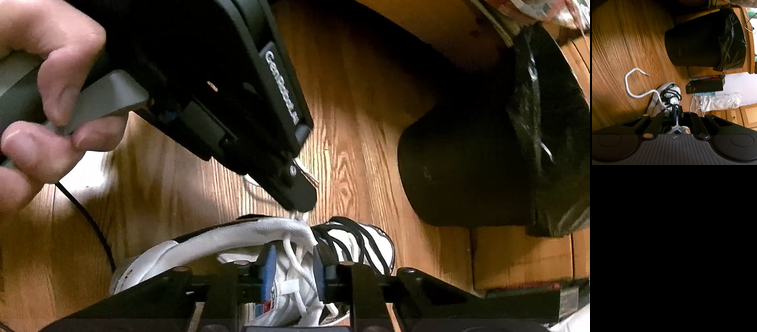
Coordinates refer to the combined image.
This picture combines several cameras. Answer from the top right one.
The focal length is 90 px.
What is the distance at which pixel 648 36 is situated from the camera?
26.2cm

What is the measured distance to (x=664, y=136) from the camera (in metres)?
0.06

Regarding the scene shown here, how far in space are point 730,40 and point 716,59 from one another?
0.09 m

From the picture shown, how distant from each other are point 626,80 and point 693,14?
1.720 feet

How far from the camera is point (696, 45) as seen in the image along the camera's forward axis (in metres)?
0.31

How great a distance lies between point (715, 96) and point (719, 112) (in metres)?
0.32

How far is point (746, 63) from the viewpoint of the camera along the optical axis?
1.555 feet

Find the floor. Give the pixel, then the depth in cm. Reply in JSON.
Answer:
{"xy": [614, 44], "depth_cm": 15.2}

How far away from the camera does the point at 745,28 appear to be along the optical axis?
36.9 centimetres

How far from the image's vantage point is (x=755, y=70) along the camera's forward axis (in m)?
0.55

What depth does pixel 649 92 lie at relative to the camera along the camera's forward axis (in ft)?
0.79

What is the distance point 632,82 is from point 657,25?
0.828 feet

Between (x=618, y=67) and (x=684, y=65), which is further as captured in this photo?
(x=684, y=65)

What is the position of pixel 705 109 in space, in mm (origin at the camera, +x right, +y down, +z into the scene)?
(321, 278, 931)

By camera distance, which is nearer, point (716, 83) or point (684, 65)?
point (684, 65)

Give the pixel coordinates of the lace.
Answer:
[630,94]

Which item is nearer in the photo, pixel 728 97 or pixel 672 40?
pixel 672 40

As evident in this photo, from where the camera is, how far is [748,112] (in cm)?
88.4

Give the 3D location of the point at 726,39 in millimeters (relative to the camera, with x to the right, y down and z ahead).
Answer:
(155, -130, 231)
